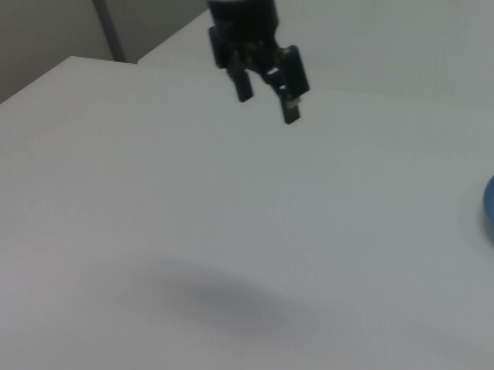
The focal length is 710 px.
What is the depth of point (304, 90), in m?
0.827
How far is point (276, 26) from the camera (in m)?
0.819
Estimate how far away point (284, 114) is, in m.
0.853
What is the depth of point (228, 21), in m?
0.789
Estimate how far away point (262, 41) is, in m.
0.807
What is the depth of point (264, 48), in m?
0.812
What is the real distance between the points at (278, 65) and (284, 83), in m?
0.023
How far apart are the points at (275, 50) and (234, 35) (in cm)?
4.9
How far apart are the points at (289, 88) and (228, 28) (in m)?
0.095
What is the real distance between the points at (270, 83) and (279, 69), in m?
0.032
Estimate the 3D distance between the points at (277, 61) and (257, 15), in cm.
5.5
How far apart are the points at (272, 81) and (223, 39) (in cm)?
7.4
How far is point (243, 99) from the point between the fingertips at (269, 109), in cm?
4.5
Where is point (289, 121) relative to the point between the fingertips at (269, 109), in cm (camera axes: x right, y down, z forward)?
2.8, 1.7, -3.7
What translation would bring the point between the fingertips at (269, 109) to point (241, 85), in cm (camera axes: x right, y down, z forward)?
-3.7, -3.0, 1.3
